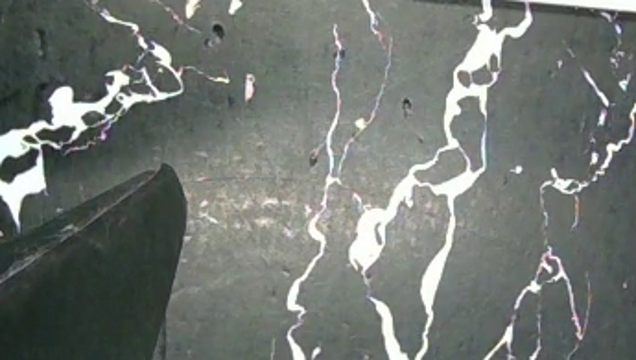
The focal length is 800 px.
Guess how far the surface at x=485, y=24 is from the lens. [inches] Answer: 10.0 inches
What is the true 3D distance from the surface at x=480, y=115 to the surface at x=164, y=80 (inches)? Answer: 4.0 inches
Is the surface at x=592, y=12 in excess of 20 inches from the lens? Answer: no
